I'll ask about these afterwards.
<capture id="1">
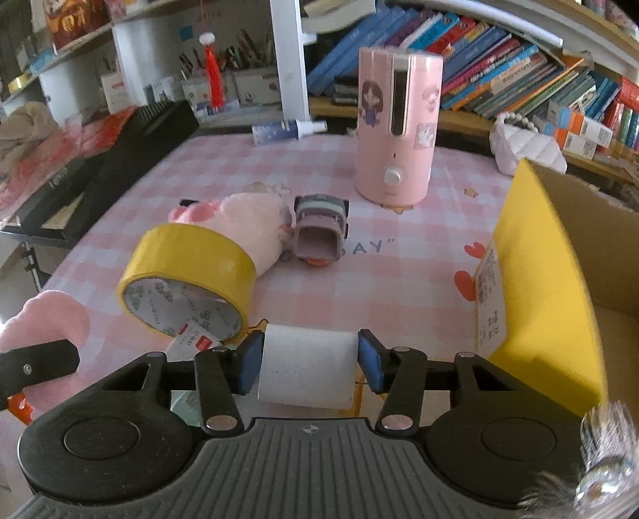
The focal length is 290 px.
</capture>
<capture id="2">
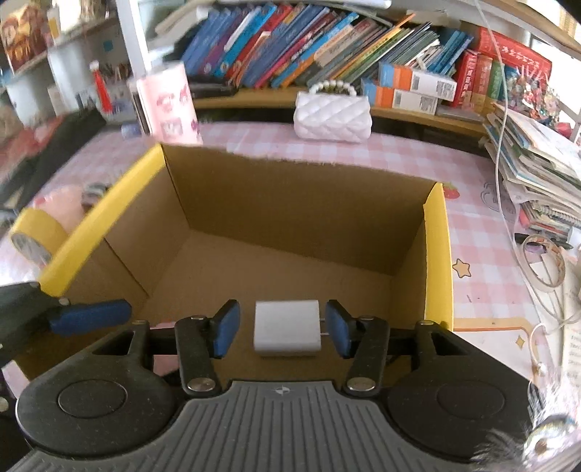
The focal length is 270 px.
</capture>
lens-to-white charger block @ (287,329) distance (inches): 8
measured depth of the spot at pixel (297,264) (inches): 11
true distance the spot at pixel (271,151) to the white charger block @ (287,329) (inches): 12
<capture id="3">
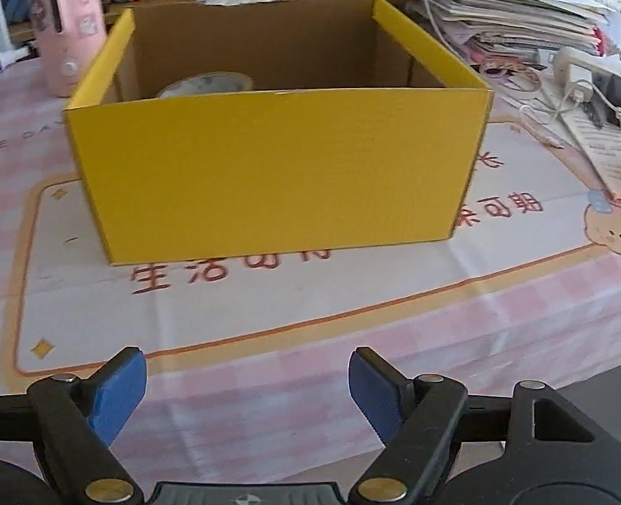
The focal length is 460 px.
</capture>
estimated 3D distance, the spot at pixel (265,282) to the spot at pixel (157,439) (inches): 5
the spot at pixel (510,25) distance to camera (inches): 23
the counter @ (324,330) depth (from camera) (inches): 11
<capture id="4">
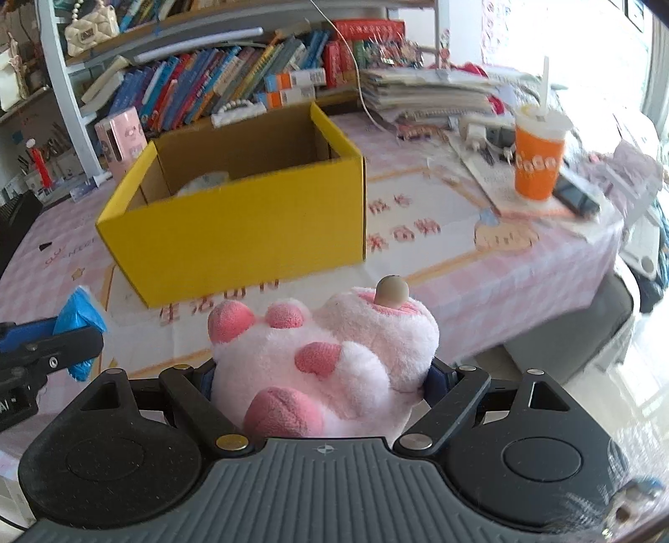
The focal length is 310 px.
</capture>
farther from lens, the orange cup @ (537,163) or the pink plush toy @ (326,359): orange cup
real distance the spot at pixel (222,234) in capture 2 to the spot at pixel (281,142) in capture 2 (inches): 9
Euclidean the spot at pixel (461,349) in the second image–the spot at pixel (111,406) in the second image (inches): 4
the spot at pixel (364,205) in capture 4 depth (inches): 11
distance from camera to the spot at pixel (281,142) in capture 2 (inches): 17
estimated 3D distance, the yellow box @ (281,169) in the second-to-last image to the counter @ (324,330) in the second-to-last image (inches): 4
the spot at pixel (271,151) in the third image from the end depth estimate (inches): 16
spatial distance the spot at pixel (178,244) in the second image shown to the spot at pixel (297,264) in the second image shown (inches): 5
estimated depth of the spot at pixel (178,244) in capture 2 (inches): 11
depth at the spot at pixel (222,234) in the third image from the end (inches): 12
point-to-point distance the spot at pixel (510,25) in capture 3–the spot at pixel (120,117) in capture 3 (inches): 23
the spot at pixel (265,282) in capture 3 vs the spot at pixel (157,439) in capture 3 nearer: spot at pixel (157,439) in capture 3
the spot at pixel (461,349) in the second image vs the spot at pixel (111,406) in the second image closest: spot at pixel (111,406) in the second image
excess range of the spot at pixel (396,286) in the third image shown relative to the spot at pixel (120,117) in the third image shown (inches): 3
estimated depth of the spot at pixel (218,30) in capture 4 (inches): 24
